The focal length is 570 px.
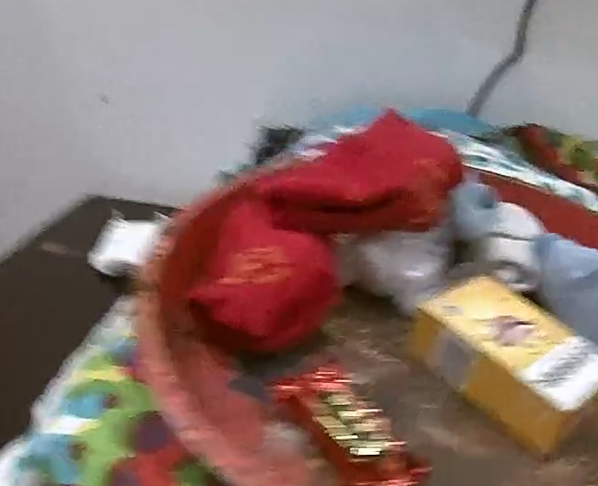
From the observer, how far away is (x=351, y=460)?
0.619 ft

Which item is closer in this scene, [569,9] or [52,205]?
[569,9]

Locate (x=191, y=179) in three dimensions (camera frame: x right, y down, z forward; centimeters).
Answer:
(-13.4, -8.4, 70.7)

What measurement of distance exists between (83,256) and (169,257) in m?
0.39

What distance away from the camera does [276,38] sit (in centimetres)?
58.7

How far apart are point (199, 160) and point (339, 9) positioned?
0.26 metres

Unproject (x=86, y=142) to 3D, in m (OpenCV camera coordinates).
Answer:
(-0.288, -0.152, 0.739)

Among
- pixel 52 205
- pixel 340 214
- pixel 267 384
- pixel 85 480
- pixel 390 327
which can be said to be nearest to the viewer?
pixel 85 480

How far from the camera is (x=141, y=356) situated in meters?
0.20

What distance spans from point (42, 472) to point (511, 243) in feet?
0.90

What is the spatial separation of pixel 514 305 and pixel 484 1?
36.8 centimetres

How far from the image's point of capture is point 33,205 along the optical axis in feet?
2.72

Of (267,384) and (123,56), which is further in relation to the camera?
(123,56)

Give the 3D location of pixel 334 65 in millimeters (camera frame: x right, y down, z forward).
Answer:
(36, -190, 580)

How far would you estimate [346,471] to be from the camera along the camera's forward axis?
0.625 ft

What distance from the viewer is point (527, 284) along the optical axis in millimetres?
302

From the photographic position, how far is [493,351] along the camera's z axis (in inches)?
8.84

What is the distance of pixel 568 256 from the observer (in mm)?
277

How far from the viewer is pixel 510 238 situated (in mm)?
320

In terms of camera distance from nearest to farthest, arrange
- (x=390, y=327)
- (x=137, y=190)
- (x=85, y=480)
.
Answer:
(x=85, y=480), (x=390, y=327), (x=137, y=190)

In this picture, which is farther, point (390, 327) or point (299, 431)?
point (390, 327)

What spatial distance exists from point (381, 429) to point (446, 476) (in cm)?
3.6

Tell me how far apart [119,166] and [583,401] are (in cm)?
66.5
